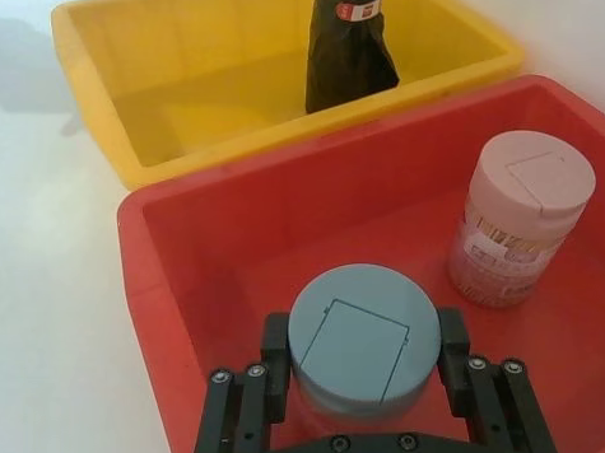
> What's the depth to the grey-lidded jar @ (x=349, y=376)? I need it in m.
0.157 meters
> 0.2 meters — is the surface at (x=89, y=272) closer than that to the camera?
nope
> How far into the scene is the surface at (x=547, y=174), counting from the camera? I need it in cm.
20.2 centimeters
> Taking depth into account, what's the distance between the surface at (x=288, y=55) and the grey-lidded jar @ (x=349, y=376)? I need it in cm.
30.3 centimeters
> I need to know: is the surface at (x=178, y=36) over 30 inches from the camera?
nope
